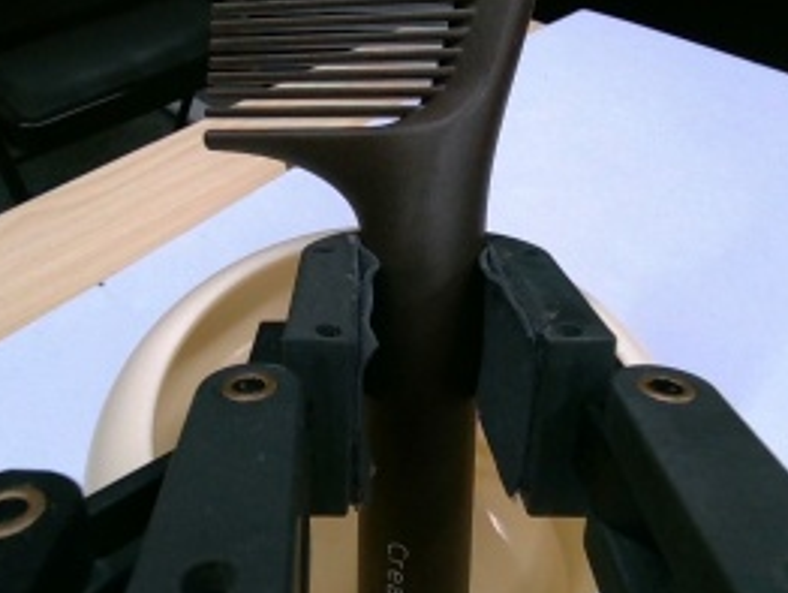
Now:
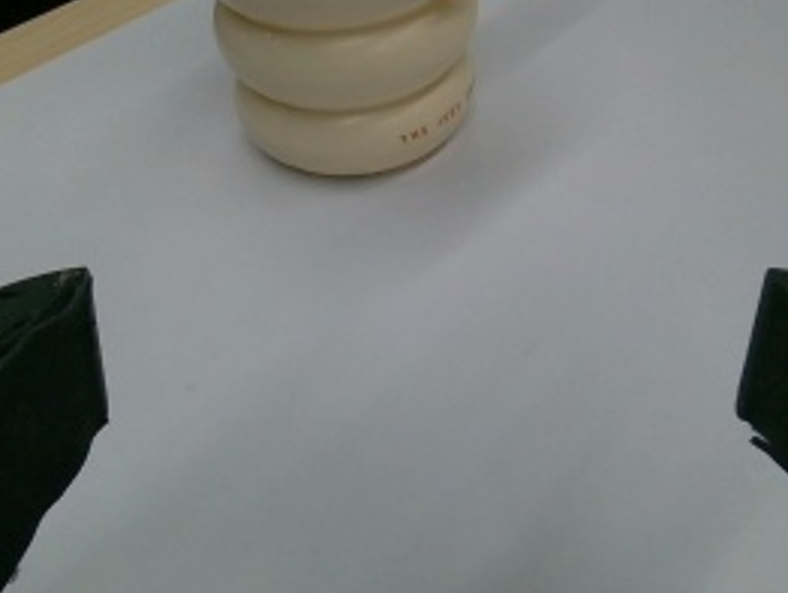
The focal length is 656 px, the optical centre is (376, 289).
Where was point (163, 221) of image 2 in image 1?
out of view
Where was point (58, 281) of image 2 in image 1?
on the gripper
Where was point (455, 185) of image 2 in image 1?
out of view
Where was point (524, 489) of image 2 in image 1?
out of view
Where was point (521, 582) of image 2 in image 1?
out of view
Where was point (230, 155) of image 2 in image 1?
out of view
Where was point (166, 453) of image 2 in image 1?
out of view
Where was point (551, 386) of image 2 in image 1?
out of view
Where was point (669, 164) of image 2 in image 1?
out of view
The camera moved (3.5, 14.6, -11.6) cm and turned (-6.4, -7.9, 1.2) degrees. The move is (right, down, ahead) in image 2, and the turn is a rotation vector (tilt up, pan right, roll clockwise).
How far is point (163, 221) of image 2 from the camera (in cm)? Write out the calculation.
Same point in image 1: out of view, so can't triangulate
Depth ≈ 26.3 cm
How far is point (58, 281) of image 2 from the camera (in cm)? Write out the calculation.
Same point in image 1: it moves with the camera, so can't triangulate
Depth ≈ 8.7 cm
